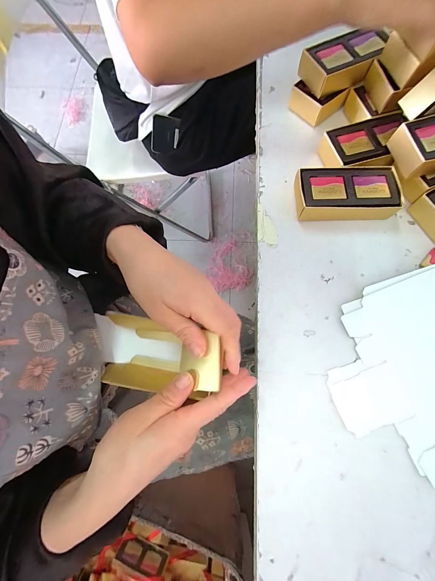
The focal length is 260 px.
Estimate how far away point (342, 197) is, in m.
0.30
